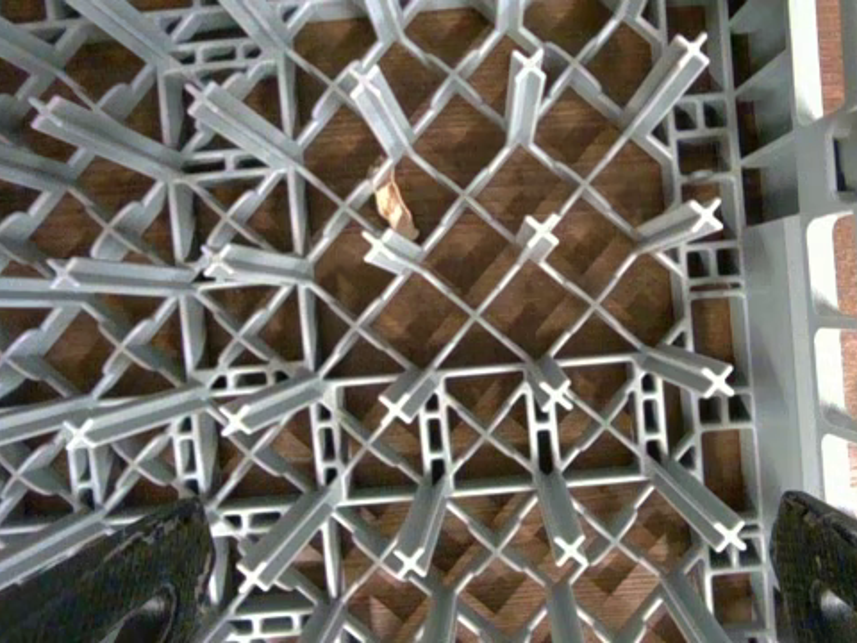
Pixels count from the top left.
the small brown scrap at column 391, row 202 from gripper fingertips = 209 millimetres
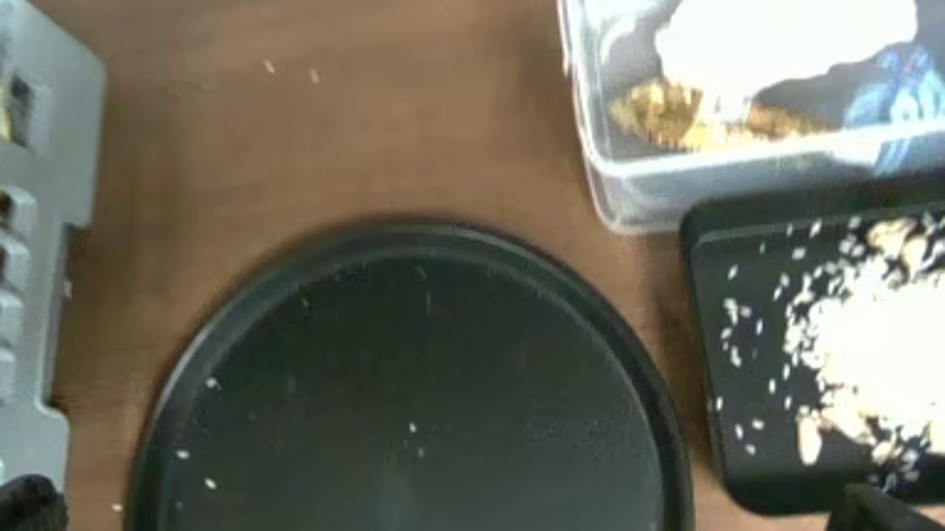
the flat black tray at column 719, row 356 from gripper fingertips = 432 millimetres
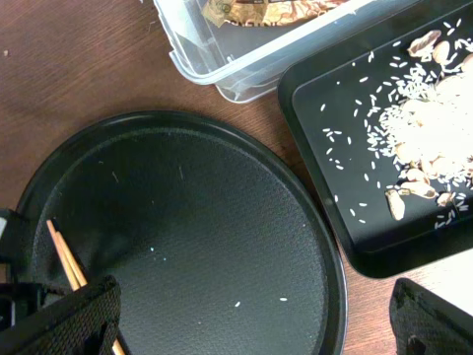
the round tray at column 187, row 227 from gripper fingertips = 237 millimetres
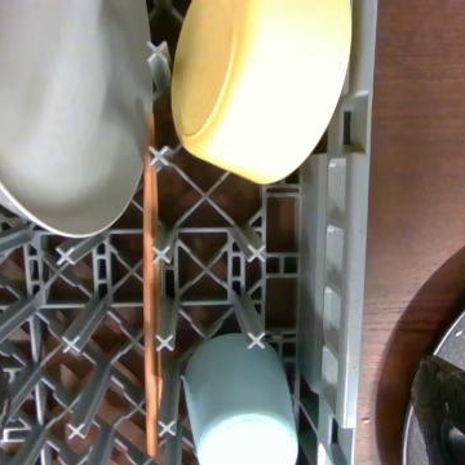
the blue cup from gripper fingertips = 157 millimetres
